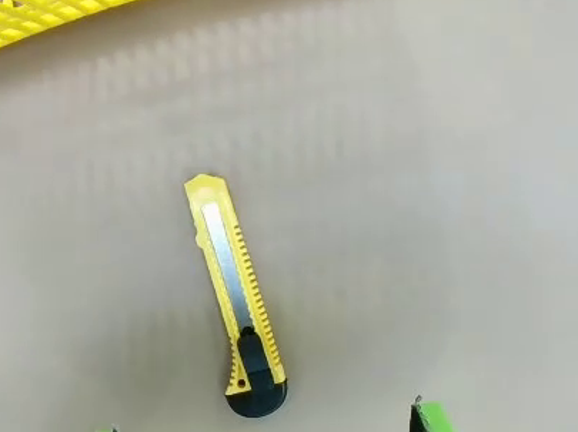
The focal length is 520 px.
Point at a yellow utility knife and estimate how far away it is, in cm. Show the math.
Pixel: (256, 391)
Endpoints: (214, 177), (261, 415)
Size in pixels = √((261 - 214)² + (415 - 177)²) = 243 px
True size ≈ 14.1 cm
Depth = focal length · true size / size in pixels = 520 · 14.1 / 243 = 30.2 cm
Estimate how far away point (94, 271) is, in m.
0.299
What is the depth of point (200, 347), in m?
0.304
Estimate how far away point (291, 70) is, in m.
0.271
